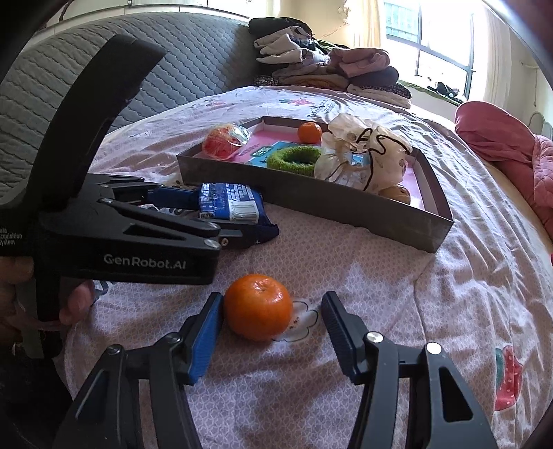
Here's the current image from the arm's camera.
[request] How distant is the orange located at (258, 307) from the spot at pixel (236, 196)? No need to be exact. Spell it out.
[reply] ten centimetres
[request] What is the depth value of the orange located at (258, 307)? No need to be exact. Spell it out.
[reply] ten centimetres
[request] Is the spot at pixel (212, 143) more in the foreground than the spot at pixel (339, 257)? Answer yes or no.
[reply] no
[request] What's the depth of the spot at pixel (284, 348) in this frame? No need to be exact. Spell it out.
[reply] eleven centimetres
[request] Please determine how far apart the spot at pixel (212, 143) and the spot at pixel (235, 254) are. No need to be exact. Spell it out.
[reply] sixteen centimetres
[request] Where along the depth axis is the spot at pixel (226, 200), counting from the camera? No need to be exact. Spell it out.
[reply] sixteen centimetres
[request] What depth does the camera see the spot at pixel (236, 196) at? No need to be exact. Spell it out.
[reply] seventeen centimetres
